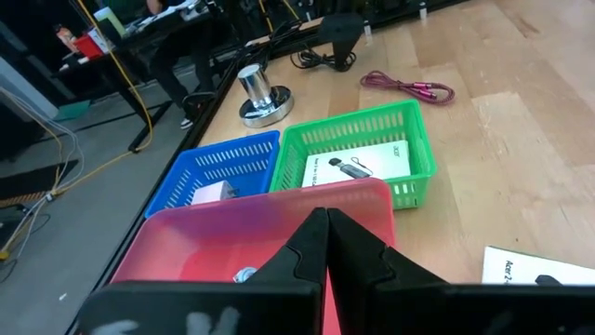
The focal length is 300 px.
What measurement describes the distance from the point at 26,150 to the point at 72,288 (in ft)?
11.476

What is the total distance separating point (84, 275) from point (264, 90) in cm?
205.3

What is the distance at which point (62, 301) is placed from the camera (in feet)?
5.852

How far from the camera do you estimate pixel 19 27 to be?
377.4cm

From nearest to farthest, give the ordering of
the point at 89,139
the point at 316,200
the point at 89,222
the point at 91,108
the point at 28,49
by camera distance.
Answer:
the point at 316,200
the point at 89,222
the point at 89,139
the point at 28,49
the point at 91,108

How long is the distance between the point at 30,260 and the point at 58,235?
0.226 m

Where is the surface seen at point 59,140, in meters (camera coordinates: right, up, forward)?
(-3.197, 0.411, 3.967)

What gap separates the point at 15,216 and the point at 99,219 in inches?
46.07

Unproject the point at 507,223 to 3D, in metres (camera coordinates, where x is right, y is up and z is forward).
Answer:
(0.172, -0.044, 0.248)

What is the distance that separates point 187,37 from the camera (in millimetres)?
2408

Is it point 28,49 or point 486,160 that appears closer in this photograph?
point 486,160

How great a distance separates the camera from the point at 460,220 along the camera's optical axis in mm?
265

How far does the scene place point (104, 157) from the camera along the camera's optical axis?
3068mm

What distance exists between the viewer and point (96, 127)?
3.825 meters

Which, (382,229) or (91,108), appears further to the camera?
(91,108)

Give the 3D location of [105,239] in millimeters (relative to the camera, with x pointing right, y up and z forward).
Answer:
(-1345, -474, 2064)

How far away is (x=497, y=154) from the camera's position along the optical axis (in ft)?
0.983

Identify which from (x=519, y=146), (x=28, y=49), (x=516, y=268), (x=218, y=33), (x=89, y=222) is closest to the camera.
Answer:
(x=516, y=268)

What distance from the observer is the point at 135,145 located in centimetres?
295.5

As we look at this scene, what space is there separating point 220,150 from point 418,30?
42.1cm

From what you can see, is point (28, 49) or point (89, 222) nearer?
point (89, 222)

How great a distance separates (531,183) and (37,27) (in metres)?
5.316

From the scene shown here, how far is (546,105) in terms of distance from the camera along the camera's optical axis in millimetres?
321
